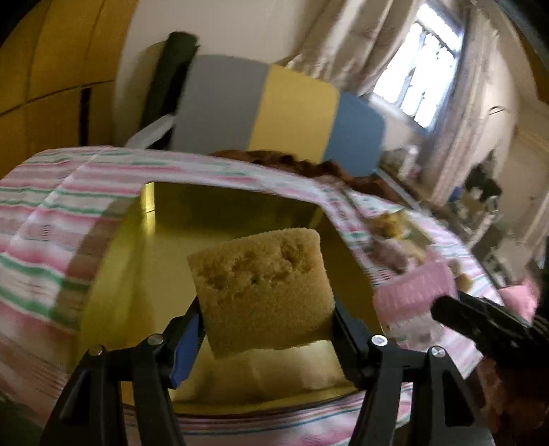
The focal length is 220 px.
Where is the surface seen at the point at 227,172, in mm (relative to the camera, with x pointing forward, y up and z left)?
(445, 107, 98)

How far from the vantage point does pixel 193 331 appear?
0.084 m

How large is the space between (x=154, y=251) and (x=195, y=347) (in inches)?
7.30

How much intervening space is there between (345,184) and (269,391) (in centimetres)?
80.8

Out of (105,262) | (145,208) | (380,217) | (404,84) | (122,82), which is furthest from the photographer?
(404,84)

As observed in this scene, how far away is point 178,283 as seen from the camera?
0.686 feet

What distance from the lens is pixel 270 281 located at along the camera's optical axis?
9.7cm

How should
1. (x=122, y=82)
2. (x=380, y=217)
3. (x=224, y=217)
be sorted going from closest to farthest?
(x=224, y=217) → (x=380, y=217) → (x=122, y=82)

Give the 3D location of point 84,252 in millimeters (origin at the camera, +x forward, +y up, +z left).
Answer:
(187, -31, 228)

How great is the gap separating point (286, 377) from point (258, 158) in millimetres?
672

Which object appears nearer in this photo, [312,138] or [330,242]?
[330,242]

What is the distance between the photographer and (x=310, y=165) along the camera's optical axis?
3.176ft

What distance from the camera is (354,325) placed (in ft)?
0.279

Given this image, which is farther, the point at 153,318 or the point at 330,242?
the point at 330,242

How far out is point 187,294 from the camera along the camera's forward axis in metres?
0.202

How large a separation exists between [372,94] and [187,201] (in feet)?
4.665

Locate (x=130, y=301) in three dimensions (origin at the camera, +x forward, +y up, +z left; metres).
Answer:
(0.170, -0.076, 0.142)

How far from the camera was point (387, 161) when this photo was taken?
1.483m

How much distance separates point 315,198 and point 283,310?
1.355 ft

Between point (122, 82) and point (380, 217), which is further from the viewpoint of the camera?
point (122, 82)

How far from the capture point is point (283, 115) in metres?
0.947

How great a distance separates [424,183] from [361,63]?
3.577ft

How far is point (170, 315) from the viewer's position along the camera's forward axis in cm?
17.7
